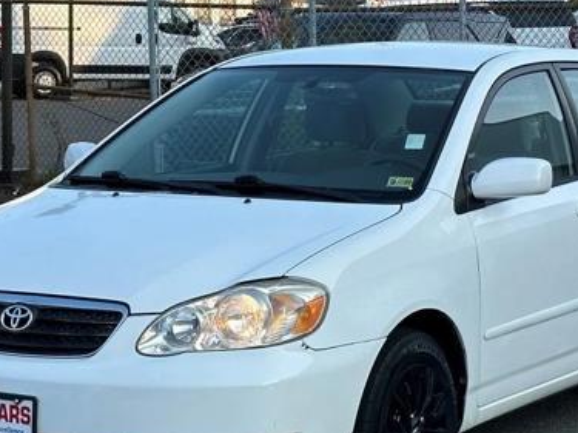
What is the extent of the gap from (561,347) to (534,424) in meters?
0.83

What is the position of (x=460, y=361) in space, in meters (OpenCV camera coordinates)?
(0.58, 0.49, 5.02)

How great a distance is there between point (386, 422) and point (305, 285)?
21.6 inches

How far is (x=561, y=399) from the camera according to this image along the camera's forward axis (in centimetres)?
673

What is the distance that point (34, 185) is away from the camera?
13764 mm

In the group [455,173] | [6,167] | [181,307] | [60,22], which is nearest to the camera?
[181,307]

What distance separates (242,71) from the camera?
239 inches

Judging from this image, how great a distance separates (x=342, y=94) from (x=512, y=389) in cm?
127

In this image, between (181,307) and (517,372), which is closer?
(181,307)

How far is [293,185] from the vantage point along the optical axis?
5.21 m

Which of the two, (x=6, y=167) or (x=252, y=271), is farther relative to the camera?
(x=6, y=167)

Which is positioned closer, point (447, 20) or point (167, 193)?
point (167, 193)

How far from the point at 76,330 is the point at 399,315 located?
1008 mm

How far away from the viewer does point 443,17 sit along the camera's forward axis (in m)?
14.6

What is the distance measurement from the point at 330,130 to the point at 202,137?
1.81 feet

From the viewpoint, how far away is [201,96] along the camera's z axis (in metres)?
6.05

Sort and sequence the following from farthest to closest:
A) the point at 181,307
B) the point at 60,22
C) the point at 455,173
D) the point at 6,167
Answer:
the point at 60,22, the point at 6,167, the point at 455,173, the point at 181,307

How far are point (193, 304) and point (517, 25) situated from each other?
1225 cm

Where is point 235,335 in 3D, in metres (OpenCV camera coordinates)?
(-0.16, 0.34, 4.33)

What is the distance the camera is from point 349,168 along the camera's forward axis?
5284 mm

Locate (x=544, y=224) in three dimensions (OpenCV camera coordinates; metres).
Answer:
(0.93, 0.03, 5.44)

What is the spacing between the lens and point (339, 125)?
547 centimetres

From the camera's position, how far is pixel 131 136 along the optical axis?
19.6 ft
